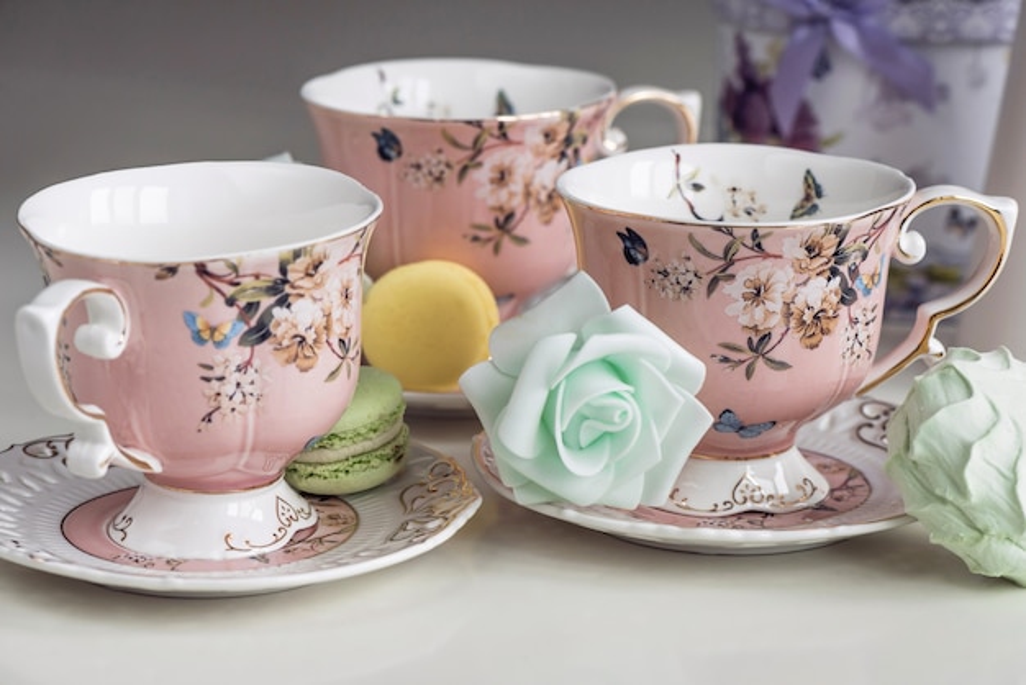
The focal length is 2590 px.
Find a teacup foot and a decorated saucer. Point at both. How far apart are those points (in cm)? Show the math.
Teacup foot: pixel (210, 521), depth ~ 66.4 cm
Decorated saucer: pixel (764, 533), depth ~ 65.9 cm
Difference across the image ~ 14.1 cm
Depth difference = 66.4 - 65.9 = 0.5 cm
Distance = sqrt(difference across the image**2 + depth difference**2) = sqrt(14.1**2 + 0.5**2) = 14.1 cm
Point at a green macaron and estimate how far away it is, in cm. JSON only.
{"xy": [358, 441], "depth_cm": 69.7}
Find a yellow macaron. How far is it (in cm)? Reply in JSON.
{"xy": [428, 323], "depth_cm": 77.2}
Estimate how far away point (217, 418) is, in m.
0.642
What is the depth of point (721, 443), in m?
0.692
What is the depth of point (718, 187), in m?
0.734
